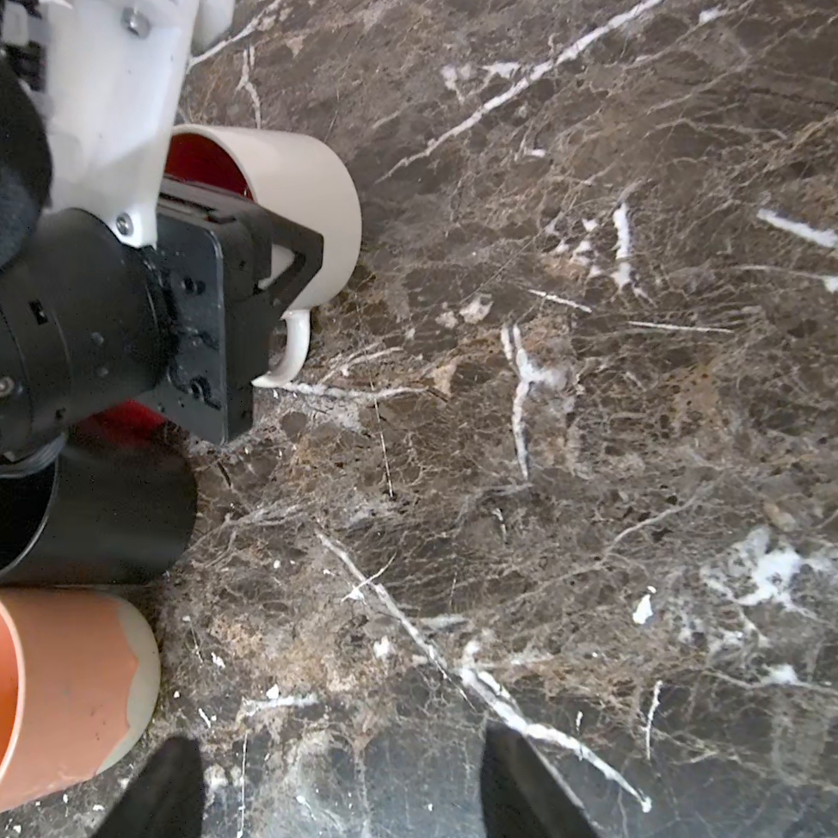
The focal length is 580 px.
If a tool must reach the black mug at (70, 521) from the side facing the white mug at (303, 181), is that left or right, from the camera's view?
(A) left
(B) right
B
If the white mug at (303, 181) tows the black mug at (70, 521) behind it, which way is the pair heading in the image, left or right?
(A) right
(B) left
A
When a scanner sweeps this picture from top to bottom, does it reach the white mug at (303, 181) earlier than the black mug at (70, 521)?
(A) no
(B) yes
B
